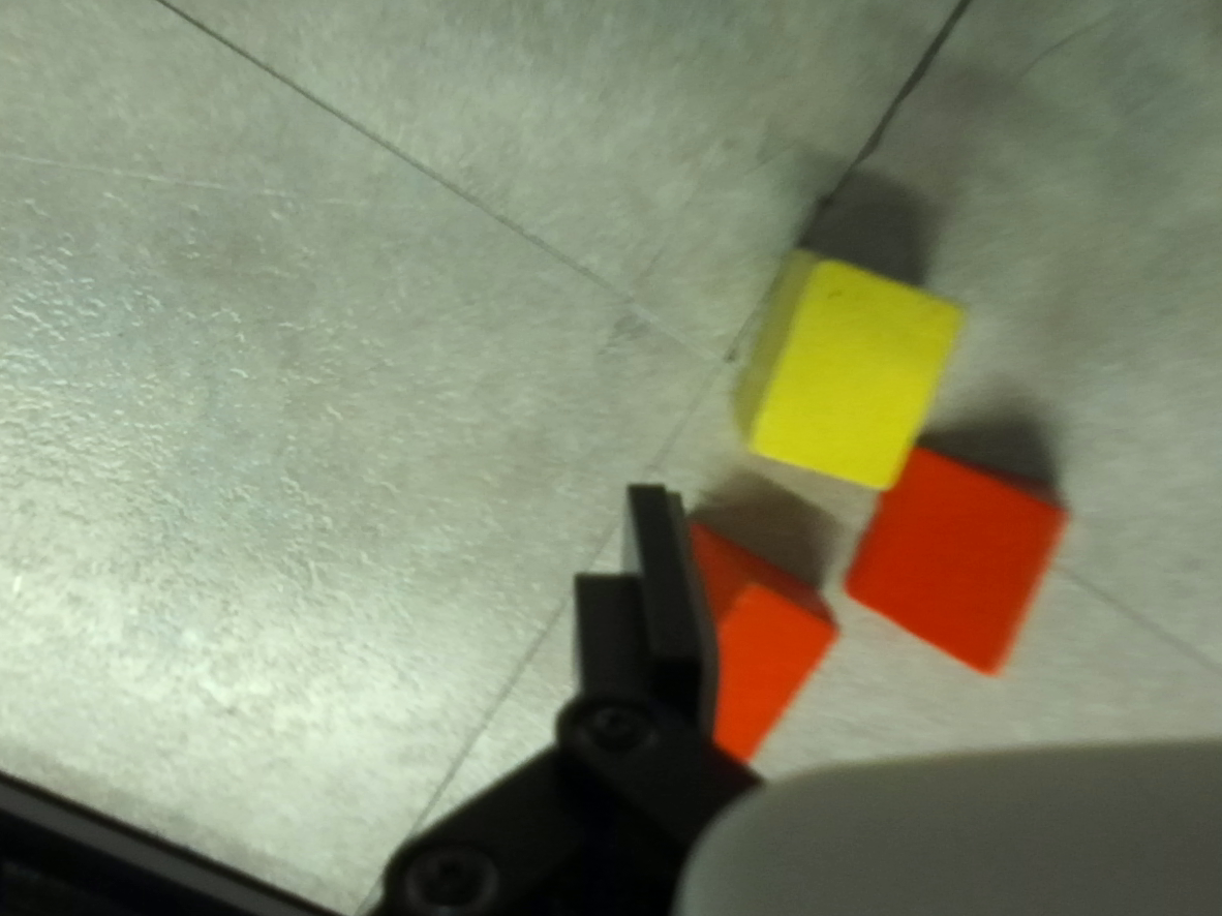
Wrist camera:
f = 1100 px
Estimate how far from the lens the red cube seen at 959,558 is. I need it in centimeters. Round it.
About 24 cm from the camera.
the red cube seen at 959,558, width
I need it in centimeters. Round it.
About 4 cm, judging by the image.
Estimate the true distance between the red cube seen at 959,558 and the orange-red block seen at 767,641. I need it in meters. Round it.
Close to 0.05 m.
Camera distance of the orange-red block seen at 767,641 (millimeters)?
234 mm or so.
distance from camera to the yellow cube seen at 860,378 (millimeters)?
215 mm.
